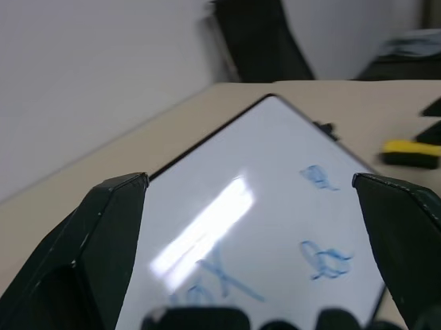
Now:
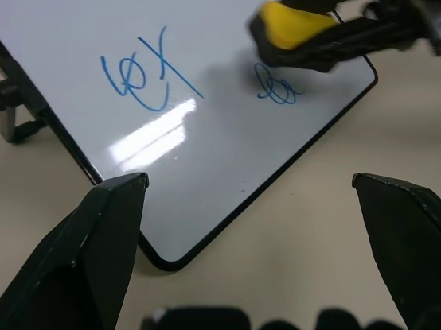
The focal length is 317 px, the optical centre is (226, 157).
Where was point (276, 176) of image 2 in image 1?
out of view
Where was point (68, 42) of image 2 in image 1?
[142, 292]
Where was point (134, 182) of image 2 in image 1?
on the gripper
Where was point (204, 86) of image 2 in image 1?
[263, 288]
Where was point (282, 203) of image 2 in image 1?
out of view
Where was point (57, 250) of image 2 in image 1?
on the gripper
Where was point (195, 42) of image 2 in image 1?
[244, 245]
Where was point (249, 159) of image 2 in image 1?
out of view
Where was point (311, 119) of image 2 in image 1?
[367, 282]
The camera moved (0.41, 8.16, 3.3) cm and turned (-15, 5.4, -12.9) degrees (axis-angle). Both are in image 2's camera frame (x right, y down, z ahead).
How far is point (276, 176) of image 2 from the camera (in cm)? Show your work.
Match in image 1: out of view, so can't triangulate
Depth: about 21.8 cm
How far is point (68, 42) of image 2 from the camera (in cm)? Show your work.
Match in image 1: (142, 292)
Lens distortion: small
With the camera's turn undone = (142, 292) rotated by (15, -5.4, 12.9) degrees = (97, 181)
Parallax in y = 181 - 42 = 139 px
Pixels from centre = 181 - 157 = 24 px
Depth = (focal length * move down - pixels from centre * move ahead) / parallax = (317 * 8.16 - 24 * 3.3) / 139 = (2586.72 - 79.2) / 139 = 2507.52 / 139 = 18.0 cm
